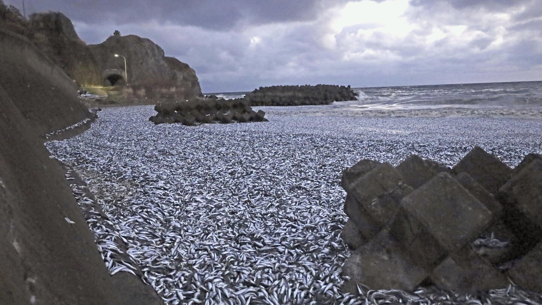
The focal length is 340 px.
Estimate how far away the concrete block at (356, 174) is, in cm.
305.9
